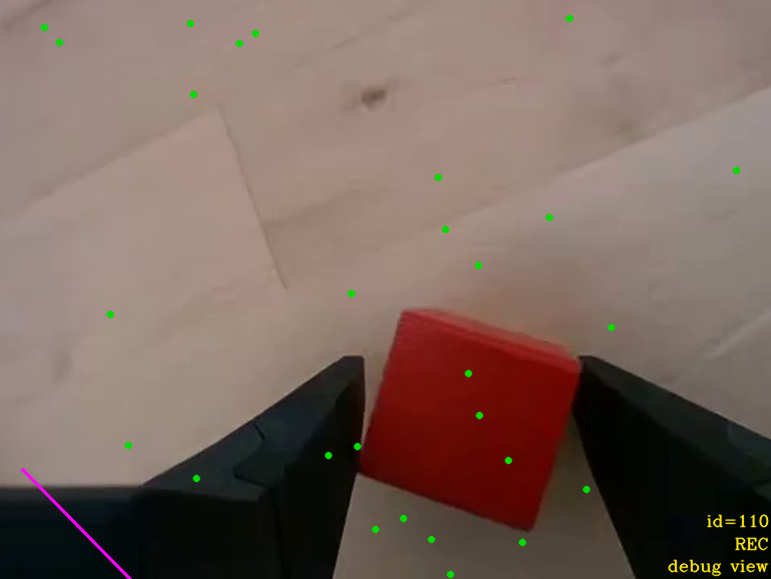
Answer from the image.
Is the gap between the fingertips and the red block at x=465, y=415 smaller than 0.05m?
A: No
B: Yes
B: Yes
